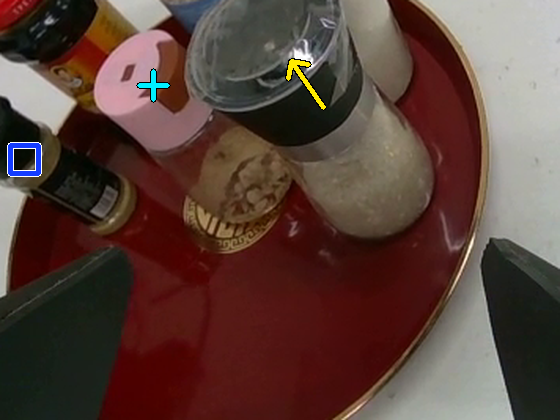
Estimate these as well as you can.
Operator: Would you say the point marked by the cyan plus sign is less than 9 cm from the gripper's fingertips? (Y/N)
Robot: N
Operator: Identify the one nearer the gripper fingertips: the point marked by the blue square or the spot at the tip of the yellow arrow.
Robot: the spot at the tip of the yellow arrow
